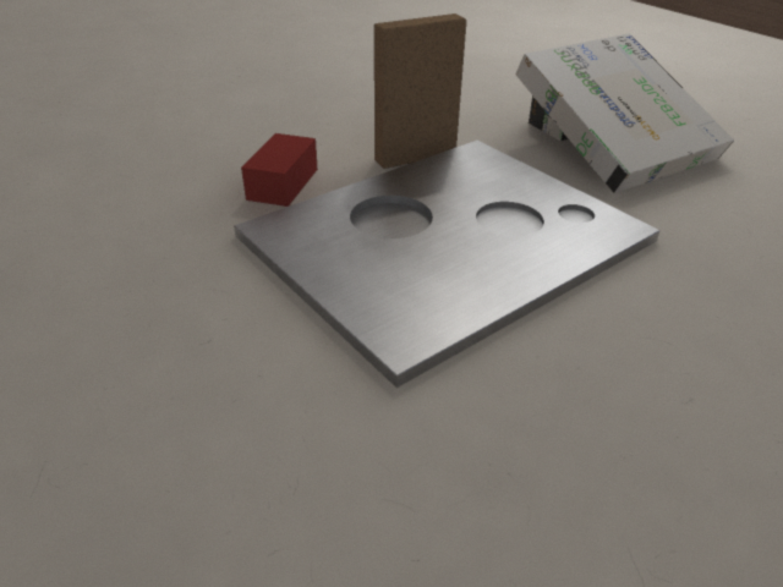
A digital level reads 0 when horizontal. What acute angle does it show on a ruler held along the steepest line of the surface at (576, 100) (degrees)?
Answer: 22°
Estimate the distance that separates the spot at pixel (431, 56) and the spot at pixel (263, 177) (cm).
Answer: 14 centimeters
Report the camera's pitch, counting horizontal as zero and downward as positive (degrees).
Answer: 38°
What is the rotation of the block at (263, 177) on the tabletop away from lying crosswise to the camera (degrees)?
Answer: 75°
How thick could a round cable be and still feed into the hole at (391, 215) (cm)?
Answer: 5 centimeters
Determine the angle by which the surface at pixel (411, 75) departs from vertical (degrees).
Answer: 0°
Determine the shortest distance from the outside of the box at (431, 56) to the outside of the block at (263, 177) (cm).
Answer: 4 centimeters
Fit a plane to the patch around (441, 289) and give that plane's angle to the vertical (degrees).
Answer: 90°
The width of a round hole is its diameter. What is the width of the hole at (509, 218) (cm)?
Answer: 4 centimeters
